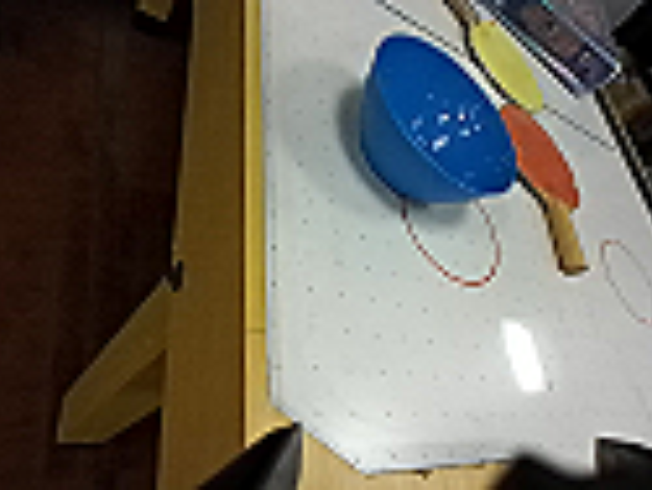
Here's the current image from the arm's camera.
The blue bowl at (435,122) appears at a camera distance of 45 centimetres.
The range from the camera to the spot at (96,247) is 108 centimetres.
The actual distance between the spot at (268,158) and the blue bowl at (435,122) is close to 19 centimetres.
